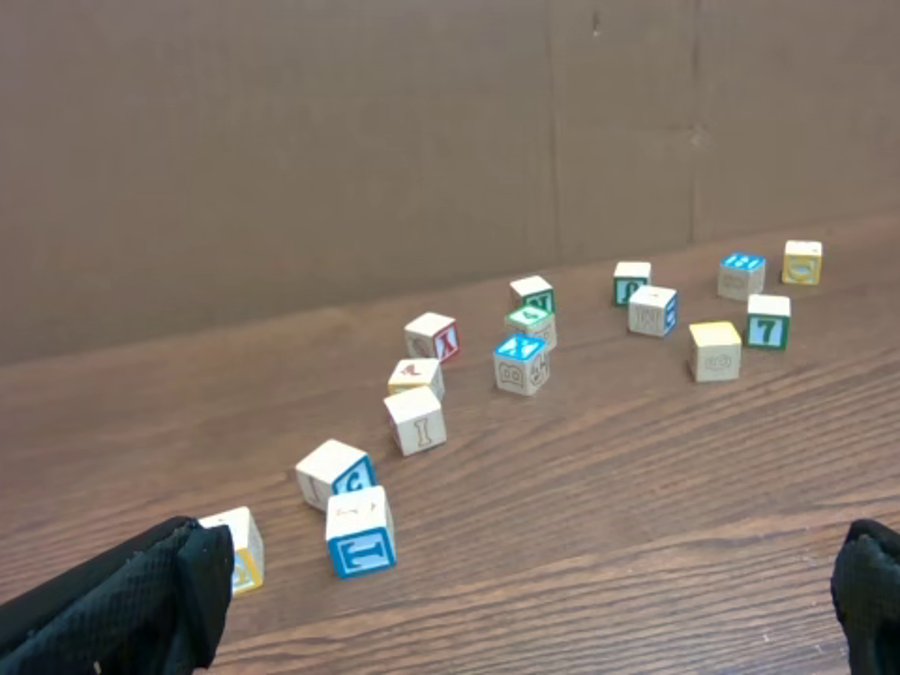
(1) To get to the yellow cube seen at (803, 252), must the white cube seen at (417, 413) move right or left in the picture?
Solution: Right.
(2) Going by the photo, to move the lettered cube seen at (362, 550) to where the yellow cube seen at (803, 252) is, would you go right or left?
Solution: Right.
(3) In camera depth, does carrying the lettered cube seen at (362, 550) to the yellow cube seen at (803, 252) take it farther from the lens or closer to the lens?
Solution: Farther.
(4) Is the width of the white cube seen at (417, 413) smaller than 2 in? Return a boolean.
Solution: True
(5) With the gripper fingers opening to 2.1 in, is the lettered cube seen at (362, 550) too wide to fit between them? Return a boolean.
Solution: False
